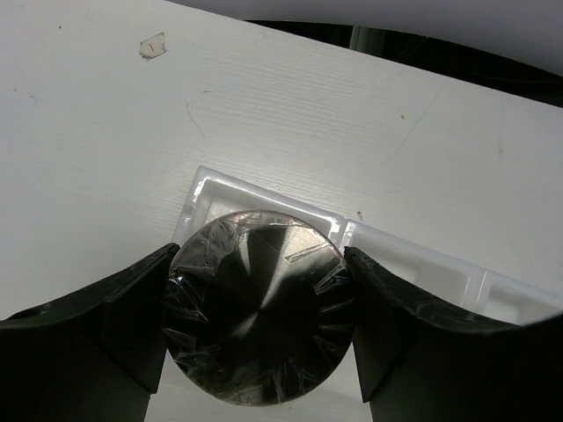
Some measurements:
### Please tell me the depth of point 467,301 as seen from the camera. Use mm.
273 millimetres, roughly.

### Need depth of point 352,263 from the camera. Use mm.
I'd estimate 130 millimetres.

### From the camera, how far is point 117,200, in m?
That's 0.327 metres.

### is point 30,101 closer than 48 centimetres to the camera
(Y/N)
Y.

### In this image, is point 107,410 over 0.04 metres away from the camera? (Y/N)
Y.

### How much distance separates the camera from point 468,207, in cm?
It's about 36.1 centimetres away.

